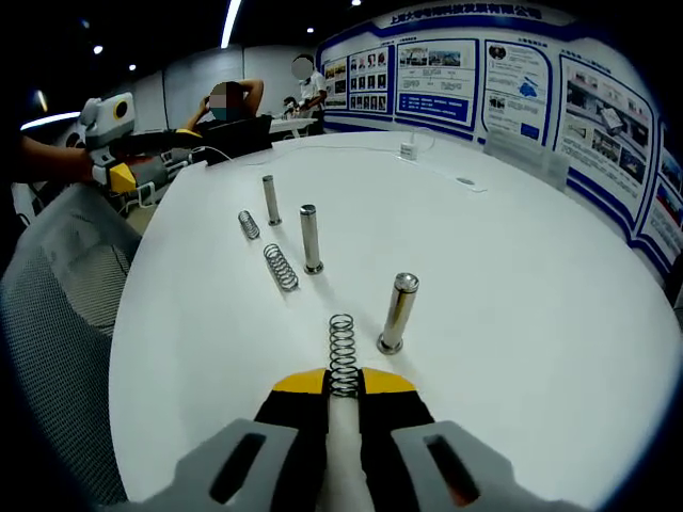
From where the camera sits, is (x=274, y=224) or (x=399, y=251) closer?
(x=399, y=251)

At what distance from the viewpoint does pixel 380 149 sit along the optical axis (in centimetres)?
57.9

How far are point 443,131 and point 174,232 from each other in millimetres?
2559

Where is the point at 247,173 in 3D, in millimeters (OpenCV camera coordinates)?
(-215, -200, 431)

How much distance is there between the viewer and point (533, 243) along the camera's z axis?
0.752 feet

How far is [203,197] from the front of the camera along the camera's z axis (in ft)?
1.120

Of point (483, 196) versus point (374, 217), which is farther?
point (483, 196)

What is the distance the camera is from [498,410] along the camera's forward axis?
0.300 ft

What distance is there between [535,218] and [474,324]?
0.320m

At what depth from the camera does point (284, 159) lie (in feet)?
1.666

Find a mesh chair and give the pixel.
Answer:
(53, 321)

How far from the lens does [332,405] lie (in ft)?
0.348

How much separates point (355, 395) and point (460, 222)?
242 millimetres

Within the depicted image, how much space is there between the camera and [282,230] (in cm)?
24.0

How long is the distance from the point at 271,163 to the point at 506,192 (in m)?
0.546

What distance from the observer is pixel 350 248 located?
215 millimetres

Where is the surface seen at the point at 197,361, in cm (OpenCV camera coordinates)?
(-10.0, 6.6, 11.8)

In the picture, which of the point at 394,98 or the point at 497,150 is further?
the point at 394,98
